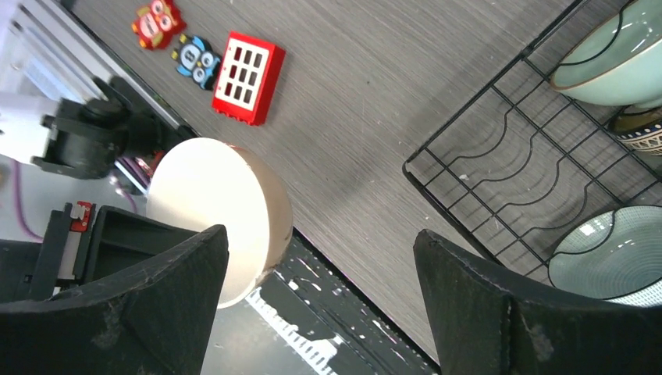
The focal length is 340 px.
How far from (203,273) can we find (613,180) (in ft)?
1.33

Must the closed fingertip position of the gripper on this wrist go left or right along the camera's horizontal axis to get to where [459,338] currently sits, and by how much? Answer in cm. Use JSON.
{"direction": "right", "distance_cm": 4.2}

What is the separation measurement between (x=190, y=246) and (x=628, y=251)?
1.307 feet

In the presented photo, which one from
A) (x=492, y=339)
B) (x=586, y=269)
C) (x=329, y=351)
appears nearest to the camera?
(x=492, y=339)

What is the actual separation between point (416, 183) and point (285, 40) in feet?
0.78

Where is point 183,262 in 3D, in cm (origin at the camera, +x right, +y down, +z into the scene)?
(-4.3, 2.1, 10.0)

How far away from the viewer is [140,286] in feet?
0.26

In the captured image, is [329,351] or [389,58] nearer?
[389,58]

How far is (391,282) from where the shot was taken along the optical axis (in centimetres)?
42.7

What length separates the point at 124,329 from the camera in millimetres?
71

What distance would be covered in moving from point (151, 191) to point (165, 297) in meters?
0.19

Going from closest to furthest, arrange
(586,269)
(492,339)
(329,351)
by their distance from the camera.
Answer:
1. (492,339)
2. (586,269)
3. (329,351)

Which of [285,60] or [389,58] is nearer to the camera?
[389,58]

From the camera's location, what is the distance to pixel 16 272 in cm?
18.1

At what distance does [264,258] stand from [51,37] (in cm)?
57.8

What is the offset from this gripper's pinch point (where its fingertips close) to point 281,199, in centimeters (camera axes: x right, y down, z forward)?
(-2.8, -1.3, 7.9)

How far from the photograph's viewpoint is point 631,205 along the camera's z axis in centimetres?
33.8

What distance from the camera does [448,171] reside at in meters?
0.36

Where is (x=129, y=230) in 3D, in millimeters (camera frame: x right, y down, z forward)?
(-138, 27, 235)

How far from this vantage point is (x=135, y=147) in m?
0.45

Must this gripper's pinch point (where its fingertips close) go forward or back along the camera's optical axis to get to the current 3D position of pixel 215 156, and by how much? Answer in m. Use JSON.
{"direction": "forward", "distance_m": 0.094}

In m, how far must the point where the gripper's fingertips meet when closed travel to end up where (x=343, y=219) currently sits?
0.28

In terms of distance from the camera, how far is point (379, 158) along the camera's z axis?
0.41 meters

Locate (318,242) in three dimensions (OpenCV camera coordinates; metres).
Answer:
(-0.012, 0.067, 0.447)

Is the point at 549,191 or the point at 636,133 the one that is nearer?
the point at 636,133

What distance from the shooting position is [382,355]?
44.3cm

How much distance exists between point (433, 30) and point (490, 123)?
121mm
